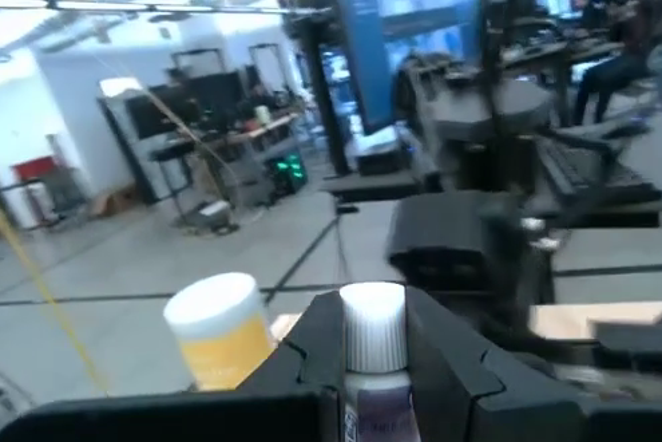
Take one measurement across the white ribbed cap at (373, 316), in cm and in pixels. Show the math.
Physical size ~ 2.0 cm
Edge pixels: (372, 282), (376, 372)
Size in pixels = sqrt((376 - 372)**2 + (372 - 282)**2) = 90 px
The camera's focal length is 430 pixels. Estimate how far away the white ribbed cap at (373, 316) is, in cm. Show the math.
Depth = focal length * physical size / size in pixels = 430 * 2.0 / 90 = 9.6 cm
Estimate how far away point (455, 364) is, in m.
0.069
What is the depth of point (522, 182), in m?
0.246
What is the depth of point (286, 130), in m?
5.336
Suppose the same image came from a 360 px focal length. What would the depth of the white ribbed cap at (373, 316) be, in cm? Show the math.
Depth = focal length * physical size / size in pixels = 360 * 2.0 / 90 = 8.0 cm
